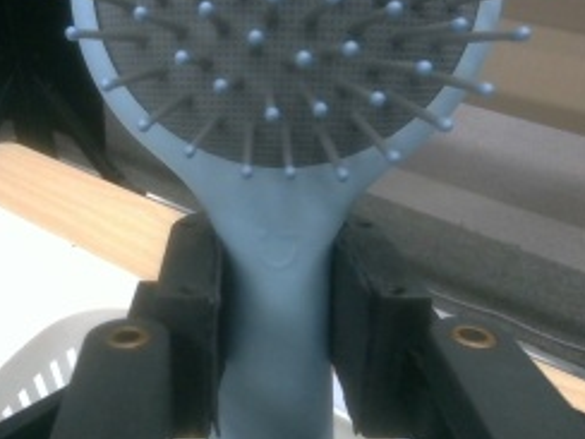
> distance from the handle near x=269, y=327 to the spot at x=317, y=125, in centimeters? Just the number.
3.5
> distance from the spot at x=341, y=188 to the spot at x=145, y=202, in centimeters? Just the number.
37.8
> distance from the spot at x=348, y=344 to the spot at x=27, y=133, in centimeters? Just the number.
150.2
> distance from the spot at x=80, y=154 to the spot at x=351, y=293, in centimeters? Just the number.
162.8
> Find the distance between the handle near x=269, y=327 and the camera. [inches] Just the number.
3.6
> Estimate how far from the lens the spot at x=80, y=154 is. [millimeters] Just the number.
1553
